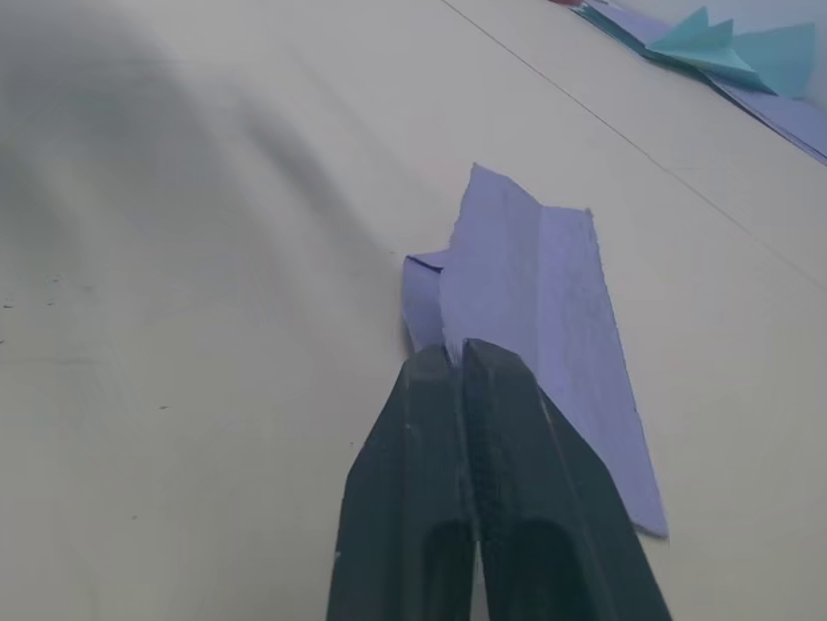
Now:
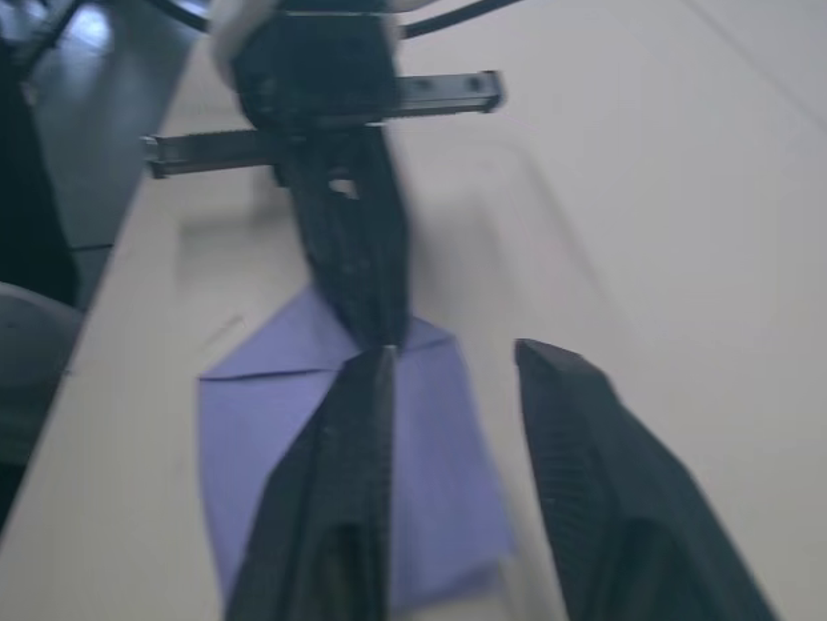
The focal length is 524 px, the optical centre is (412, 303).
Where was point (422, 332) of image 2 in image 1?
moved
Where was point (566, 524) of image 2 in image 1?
on the gripper
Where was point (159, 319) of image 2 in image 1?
out of view
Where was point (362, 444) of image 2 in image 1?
on the gripper
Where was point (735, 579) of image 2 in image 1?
on the gripper
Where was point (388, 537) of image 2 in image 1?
on the gripper
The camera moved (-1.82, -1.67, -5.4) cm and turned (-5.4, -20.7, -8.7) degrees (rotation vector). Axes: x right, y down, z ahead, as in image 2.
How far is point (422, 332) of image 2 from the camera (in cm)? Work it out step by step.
In image 1: it moved, so can't triangulate
Estimated depth ≈ 16.5 cm
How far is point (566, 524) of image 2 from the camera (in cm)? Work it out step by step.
In image 1: it moves with the camera, so can't triangulate
Estimated depth ≈ 7.3 cm
